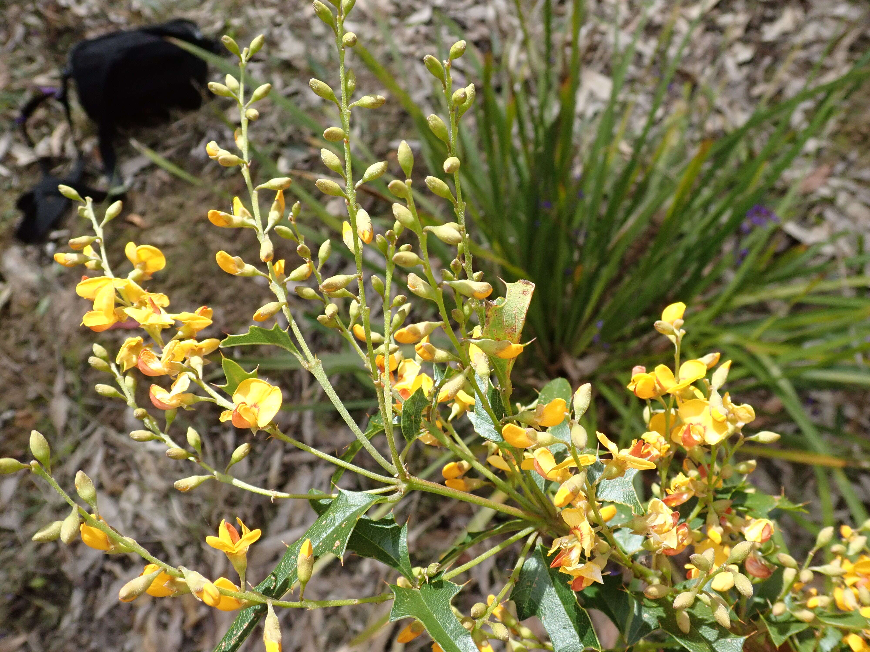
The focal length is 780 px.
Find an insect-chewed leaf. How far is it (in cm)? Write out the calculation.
Position in the image: (261, 338)
Edges: (224, 338), (295, 344)
Size in the image = √((295 − 224)² + (344 − 338)²) = 71 px
Actual size ≈ 1.7 cm
Distance from the camera = focal length × actual size / size in the image = 780 × 1.7 / 71 = 18.7 cm
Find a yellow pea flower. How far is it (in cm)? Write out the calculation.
Position in the image: (253, 404)
Edges: (222, 421), (279, 388)
Size in the image = √((279 − 222)² + (421 − 388)²) = 66 px
Actual size ≈ 1.5 cm
Distance from the camera = focal length × actual size / size in the image = 780 × 1.5 / 66 = 17.7 cm
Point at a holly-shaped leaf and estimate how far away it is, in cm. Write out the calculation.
Position in the image: (507, 319)
Edges: (495, 366), (518, 281)
Size in the image = √((518 − 495)² + (366 − 281)²) = 88 px
Actual size ≈ 1.8 cm
Distance from the camera = focal length × actual size / size in the image = 780 × 1.8 / 88 = 16.0 cm
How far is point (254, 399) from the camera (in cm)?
17.9
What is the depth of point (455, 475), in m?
0.202
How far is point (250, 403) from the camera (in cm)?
17.8
